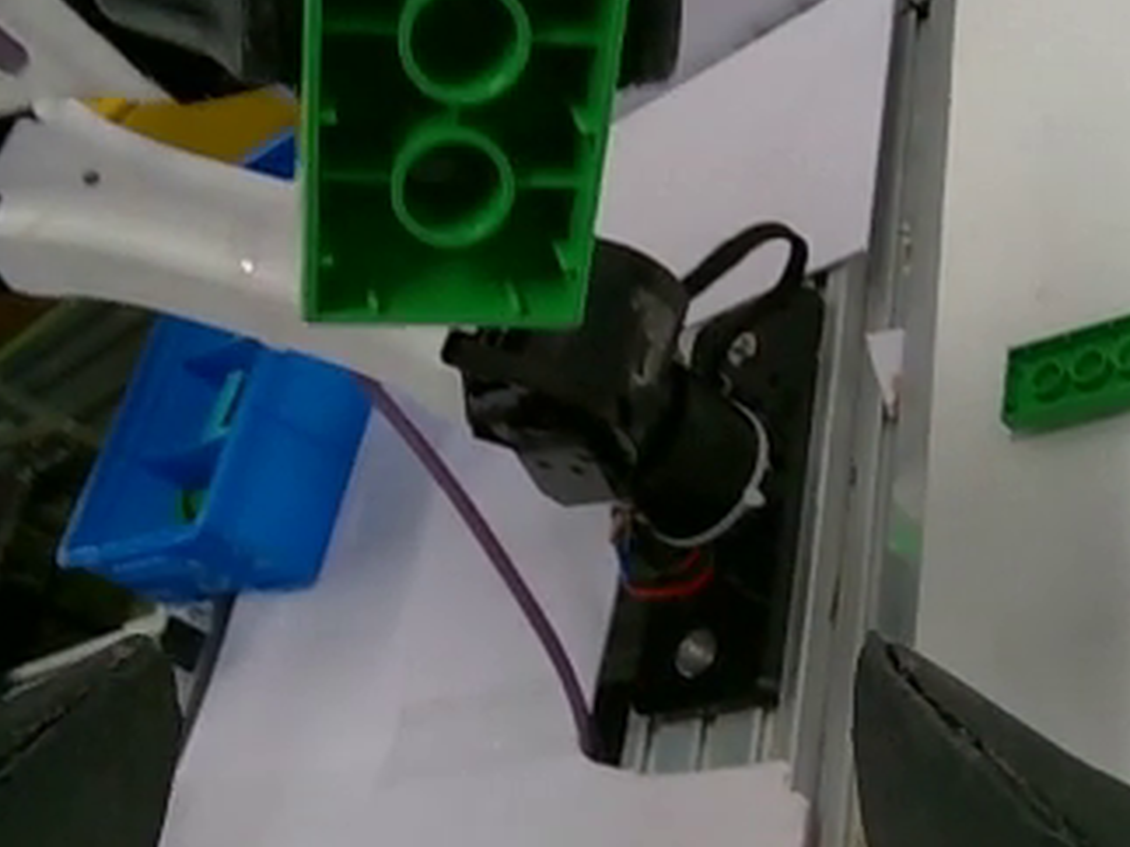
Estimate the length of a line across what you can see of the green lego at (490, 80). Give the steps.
Physical size ~ 3.1 cm
Endpoints: (301, 74), (612, 85)
Size in pixels = sqrt((612 - 301)**2 + (85 - 74)**2) = 311 px
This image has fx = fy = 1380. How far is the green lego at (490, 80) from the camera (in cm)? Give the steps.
Depth = focal length * physical size / size in pixels = 1380 * 3.1 / 311 = 13.8 cm
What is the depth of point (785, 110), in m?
0.701
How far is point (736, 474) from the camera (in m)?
0.545
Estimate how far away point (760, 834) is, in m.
0.492
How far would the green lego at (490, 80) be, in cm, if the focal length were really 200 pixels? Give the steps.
Depth = focal length * physical size / size in pixels = 200 * 3.1 / 311 = 2.0 cm
